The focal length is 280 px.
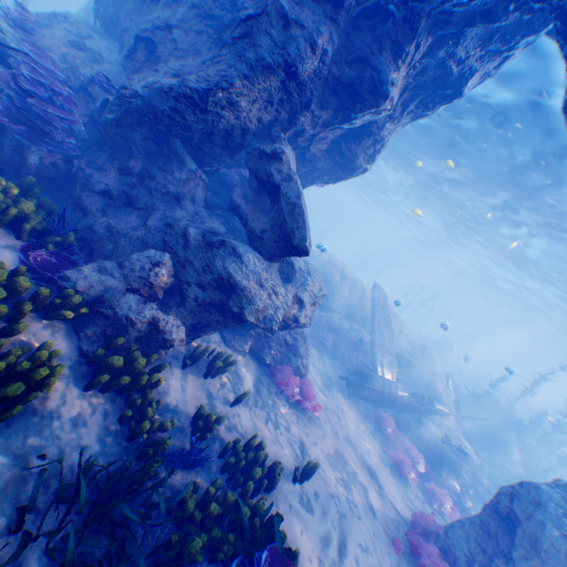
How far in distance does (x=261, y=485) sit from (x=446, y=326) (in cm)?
1249

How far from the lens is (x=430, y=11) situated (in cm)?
562

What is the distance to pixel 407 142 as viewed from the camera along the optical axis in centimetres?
2009

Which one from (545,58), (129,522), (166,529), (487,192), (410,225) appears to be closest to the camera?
(129,522)

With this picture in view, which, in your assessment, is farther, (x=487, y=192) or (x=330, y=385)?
(x=487, y=192)

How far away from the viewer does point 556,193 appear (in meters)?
13.7

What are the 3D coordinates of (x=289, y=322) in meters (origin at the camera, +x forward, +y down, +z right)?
(7.61, 1.06, 0.15)

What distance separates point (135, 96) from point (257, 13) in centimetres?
292

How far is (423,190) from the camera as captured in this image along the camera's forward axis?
25844 millimetres

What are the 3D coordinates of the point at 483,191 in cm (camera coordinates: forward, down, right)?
(1855, -600, 1307)

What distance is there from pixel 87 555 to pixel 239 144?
7525 mm

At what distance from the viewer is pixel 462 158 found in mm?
16938

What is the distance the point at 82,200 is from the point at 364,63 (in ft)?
23.3

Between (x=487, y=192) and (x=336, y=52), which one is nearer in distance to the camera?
(x=336, y=52)

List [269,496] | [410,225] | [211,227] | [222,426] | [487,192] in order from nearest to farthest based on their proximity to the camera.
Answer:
[269,496]
[222,426]
[211,227]
[487,192]
[410,225]

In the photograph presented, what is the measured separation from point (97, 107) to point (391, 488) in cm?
1438

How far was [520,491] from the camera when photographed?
6.89 metres

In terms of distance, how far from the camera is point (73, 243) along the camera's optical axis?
19.0 ft

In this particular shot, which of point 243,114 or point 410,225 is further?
point 410,225

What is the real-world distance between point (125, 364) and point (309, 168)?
8.22 m

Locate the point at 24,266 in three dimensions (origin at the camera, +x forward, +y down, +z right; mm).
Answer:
(4207, -256, -3845)

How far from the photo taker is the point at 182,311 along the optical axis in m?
6.05

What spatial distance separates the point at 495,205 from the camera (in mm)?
18984
